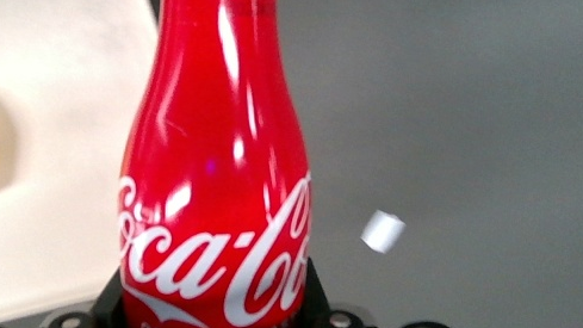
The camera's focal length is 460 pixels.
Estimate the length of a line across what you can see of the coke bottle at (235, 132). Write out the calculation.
True size ~ 4.1 cm
Edges: (131, 132), (301, 132)
Size in pixels = 301 - 131 = 170 px
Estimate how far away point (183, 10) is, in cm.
10.2
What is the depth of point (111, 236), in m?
0.348
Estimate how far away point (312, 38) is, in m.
0.309
